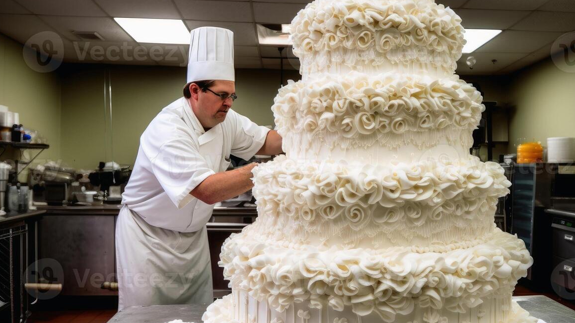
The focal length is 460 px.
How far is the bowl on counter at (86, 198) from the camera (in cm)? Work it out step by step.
Edges: (73, 193), (95, 195)
Real span ≈ 28.8 cm
Apparent span = √((95 − 73)² + (195 − 193)²) = 22 px
Distance = focal length × real span ÷ apparent span = 460 × 28.8 ÷ 22 = 602.2 cm
